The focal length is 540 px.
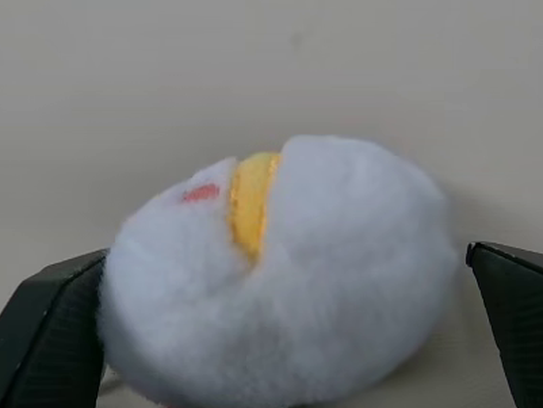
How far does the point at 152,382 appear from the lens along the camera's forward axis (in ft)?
0.265

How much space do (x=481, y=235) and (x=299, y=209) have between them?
4.6 cm

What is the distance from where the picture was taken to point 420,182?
0.090m

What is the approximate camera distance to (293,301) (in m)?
0.077

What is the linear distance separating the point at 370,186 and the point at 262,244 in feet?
0.064

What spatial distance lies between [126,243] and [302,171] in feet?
0.101

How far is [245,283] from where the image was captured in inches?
3.01

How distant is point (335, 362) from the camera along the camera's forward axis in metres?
0.080

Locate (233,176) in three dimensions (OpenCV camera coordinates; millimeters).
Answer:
(-6, -4, 88)

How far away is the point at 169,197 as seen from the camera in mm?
89

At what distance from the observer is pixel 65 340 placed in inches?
2.86

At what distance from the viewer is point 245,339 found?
0.076 m

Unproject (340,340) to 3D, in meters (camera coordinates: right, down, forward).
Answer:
(0.010, 0.020, 0.079)

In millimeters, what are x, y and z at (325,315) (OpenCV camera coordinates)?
(8, 16, 78)

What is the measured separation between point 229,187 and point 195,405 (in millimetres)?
35

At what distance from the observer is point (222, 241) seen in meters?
0.078

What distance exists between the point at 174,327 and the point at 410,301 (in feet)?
0.119
